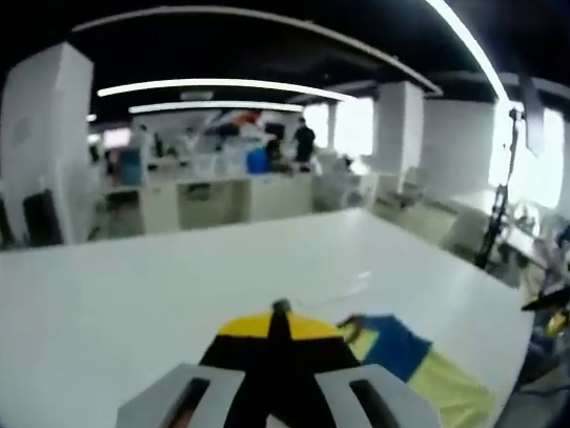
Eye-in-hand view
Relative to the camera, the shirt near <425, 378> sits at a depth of 0.29m.
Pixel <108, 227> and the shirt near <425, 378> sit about 2.80m from each other.
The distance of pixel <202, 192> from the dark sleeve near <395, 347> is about 4.85m.
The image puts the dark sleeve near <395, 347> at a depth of 0.39m.
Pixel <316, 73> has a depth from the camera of 3.94m.
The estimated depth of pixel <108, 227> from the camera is 1.93m.
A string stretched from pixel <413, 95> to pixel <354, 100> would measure 1.63m.
